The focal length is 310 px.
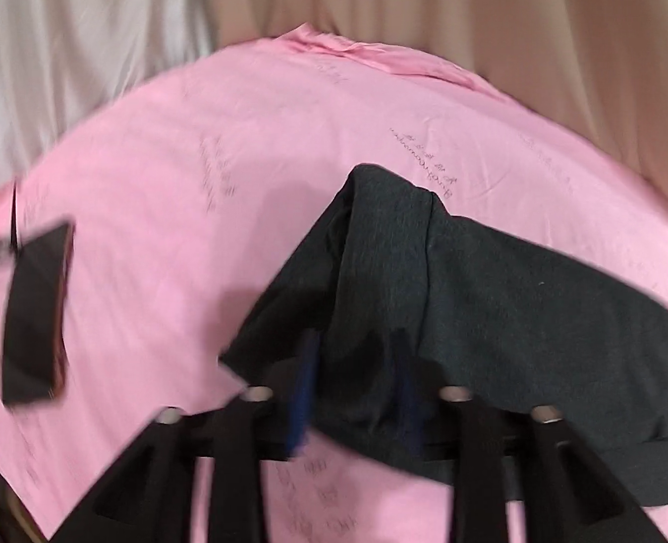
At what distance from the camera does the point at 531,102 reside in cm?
33.5

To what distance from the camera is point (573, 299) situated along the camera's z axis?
18.3cm

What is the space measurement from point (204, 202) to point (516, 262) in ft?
0.801

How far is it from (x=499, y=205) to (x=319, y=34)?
416 millimetres

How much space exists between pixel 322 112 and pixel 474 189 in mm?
184

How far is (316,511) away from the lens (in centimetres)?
11.8

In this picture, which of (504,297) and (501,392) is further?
(504,297)

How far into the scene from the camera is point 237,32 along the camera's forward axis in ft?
1.289

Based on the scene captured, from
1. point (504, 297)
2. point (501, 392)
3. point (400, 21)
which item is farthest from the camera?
point (400, 21)

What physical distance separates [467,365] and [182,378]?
157 millimetres

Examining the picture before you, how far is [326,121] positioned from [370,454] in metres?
0.303

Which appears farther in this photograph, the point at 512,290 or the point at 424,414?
the point at 512,290

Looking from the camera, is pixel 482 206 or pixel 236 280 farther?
pixel 482 206

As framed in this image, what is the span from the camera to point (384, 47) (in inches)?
15.16

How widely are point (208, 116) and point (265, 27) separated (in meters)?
0.293

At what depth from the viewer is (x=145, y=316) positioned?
6.48 inches

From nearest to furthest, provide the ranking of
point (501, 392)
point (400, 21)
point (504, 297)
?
point (501, 392) < point (504, 297) < point (400, 21)

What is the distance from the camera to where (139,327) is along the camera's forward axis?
0.525 feet

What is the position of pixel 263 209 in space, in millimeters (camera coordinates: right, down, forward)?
(-53, -46, 220)

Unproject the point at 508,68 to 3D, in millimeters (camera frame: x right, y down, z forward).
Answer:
(246, -292, 314)

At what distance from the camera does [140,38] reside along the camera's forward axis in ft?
0.892

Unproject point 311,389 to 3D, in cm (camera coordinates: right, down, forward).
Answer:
(-0.7, 3.6, 8.9)

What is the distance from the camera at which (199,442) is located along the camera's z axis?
0.219 ft
